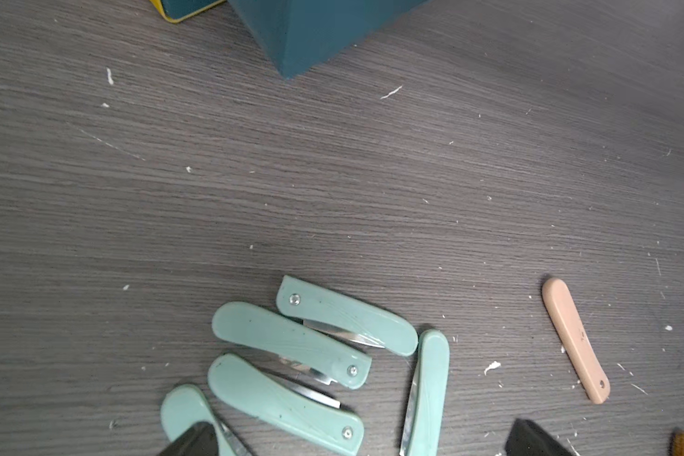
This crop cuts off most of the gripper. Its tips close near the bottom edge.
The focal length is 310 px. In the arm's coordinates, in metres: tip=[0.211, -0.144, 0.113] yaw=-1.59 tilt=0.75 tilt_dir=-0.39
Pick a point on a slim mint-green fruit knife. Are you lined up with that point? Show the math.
Slim mint-green fruit knife: at (258, 393)
Spot straight below the gripper: (305, 392)
Gap right in the image ~ -0.027 m
Gap up in the image ~ 0.001 m
Image right, in the arm's axes = (cos(yaw), sin(yaw)) = (cos(-1.59), sin(-1.59)) = (-0.019, -1.000)
Image up, in the arm's axes = (-sin(yaw), cos(yaw)) = (1.000, -0.019)
Move = gap right * image right + gap up * image up = -0.027 * (-0.019, -1.000) + 0.001 * (1.000, -0.019) = (0.002, 0.027) m
Goal = tip + move = (0.211, -0.144) + (0.002, 0.027) = (0.213, -0.117) m
Distance to move = sqrt(0.002**2 + 0.027**2) = 0.027 m
Lined up (within 0.02 m)? 0.027 >= 0.02, so no
